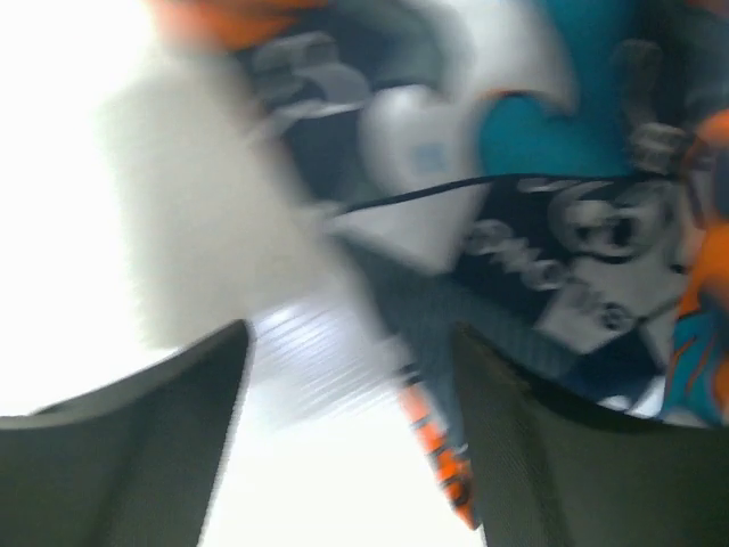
1. I want the one farther from the camera, the point at (362, 349) or the point at (190, 528). Return JSON.
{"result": "point at (362, 349)"}
2. please estimate depth for the point at (500, 163)
In inches, please. Return JSON.
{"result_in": 5.9}
3. Find the real distance, not the image one, between the point at (329, 356) and the point at (542, 382). In inches, please. Return JSON.
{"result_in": 3.6}
4. Tell me if the point at (153, 222) is nearer to the camera than 3.6 inches. Return JSON.
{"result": false}
5. Quick one: the point at (329, 356) or the point at (542, 382), which is farther out from the camera? Return JSON.
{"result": "point at (329, 356)"}
6. So how far is the point at (596, 207) from the point at (190, 528), in inches? Return JSON.
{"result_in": 6.5}
7. Give the depth of the point at (596, 207) relative to the camera. In inches, please. Return JSON.
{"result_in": 6.5}
